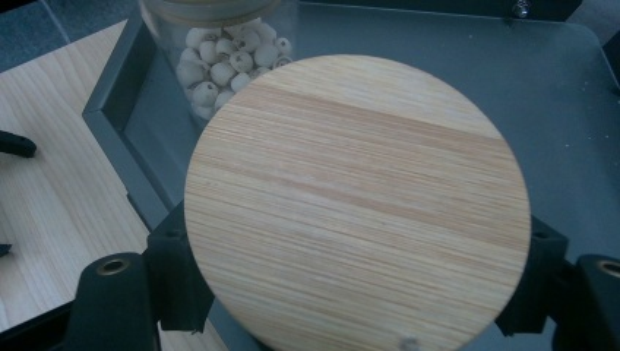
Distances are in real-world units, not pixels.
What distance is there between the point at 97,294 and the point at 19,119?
371 millimetres

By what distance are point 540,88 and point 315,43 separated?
0.141 m

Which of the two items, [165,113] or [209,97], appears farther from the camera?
[165,113]

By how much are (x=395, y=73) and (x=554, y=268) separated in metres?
0.060

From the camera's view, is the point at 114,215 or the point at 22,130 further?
the point at 22,130

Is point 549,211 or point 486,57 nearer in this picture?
point 549,211

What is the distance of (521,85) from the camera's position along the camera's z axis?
0.192 metres

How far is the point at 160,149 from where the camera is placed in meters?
0.171

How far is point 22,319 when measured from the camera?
0.242 meters

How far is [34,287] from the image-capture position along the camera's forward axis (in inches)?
9.90

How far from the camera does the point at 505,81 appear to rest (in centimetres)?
19.3

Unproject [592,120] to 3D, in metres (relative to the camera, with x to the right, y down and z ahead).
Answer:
(0.162, -0.031, 0.180)

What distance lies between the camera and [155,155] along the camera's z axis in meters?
0.170

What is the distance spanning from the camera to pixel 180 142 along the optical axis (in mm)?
173

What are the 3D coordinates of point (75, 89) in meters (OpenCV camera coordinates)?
(-0.251, -0.092, 0.339)

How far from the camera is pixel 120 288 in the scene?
0.063 m

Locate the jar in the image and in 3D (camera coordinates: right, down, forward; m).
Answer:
(225,44), at (-0.033, -0.052, 0.126)

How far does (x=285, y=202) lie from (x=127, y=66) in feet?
0.520

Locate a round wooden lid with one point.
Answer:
(358, 198)
